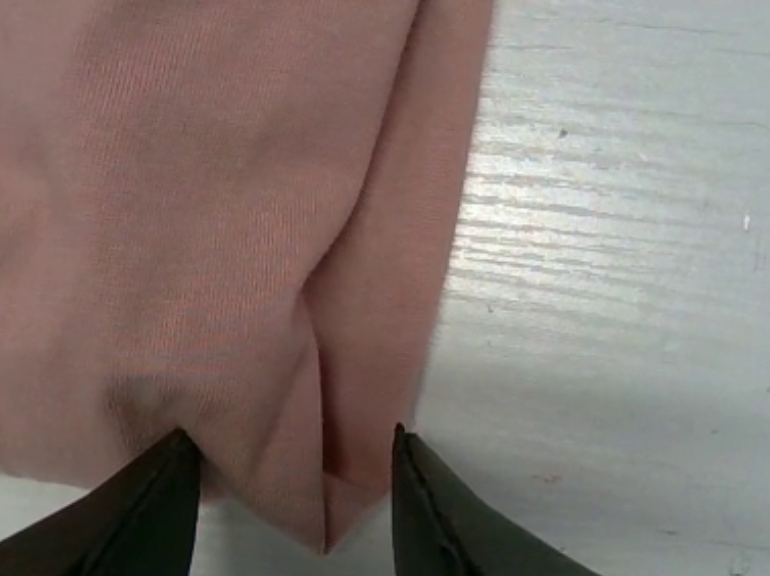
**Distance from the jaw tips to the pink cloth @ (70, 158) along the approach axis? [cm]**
2.9

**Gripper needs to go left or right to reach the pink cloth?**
left

